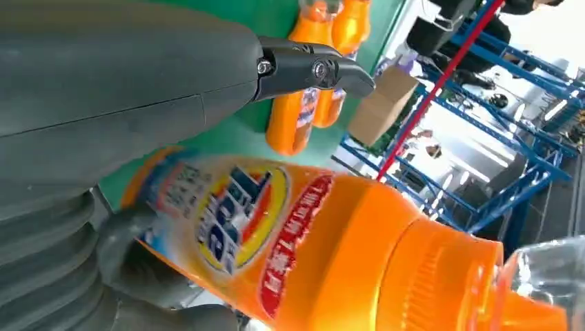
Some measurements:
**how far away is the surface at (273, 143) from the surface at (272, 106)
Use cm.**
Approximately 7.9 centimeters

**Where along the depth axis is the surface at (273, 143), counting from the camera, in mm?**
Approximately 604 millimeters

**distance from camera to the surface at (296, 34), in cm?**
Approximately 44.6 centimeters

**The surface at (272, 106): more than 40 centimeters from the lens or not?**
Yes

